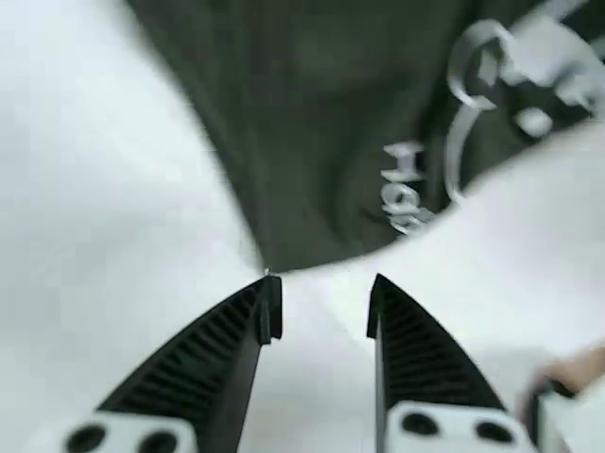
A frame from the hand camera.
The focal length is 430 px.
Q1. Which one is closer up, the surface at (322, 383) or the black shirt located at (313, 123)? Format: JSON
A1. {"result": "black shirt located at (313, 123)"}

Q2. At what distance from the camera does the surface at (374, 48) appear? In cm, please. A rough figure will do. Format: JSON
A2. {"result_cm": 19}

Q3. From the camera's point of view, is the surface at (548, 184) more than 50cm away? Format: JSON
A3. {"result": false}

